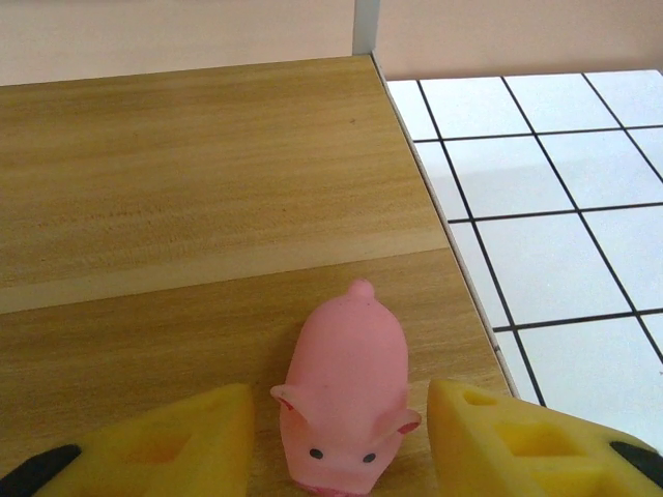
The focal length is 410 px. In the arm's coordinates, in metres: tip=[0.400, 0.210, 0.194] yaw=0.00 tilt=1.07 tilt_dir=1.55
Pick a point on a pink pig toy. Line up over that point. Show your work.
Pink pig toy: at (346, 416)
Spot straight below the gripper: (340, 403)
Gap right in the image ≈ 0.000 m
Gap up in the image ≈ -0.005 m
Image right, in the arm's axes = (cos(yaw), sin(yaw)) = (cos(0.00), sin(0.00)) = (1.000, 0.000)
Image up, in the arm's axes = (-sin(yaw), cos(yaw)) = (0.000, 1.000)
Move = gap right × image right + gap up × image up = 0.000 × (1.000, 0.000) + (-0.005) × (0.000, 1.000) = (0.000, -0.005) m
Goal = tip + move = (0.400, 0.210) + (0.000, -0.005) = (0.400, 0.205) m
Length of the move = √(0.000² + (-0.005)²) = 0.005 m
Lined up before the move (within 0.02 m)? 0.005 < 0.02, so yes
